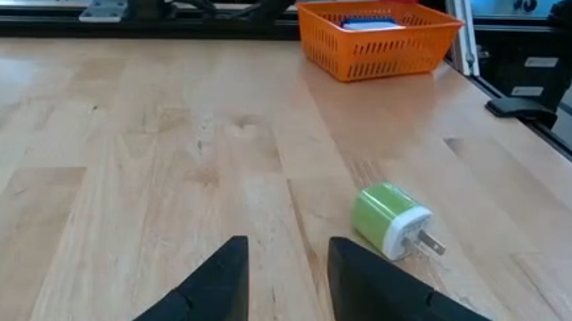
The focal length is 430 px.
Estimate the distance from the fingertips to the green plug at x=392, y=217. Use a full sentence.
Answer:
Measured from the fingertips, the green plug at x=392, y=217 is 133mm away.
